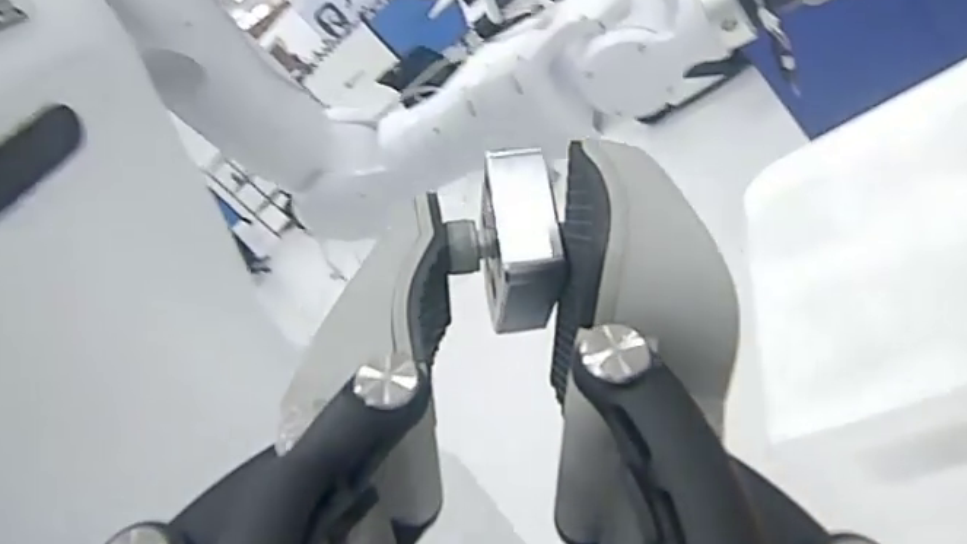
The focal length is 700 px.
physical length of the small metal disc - 3.3 centimeters.
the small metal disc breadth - 1.3 centimeters.
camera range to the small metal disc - 12.0 centimeters.
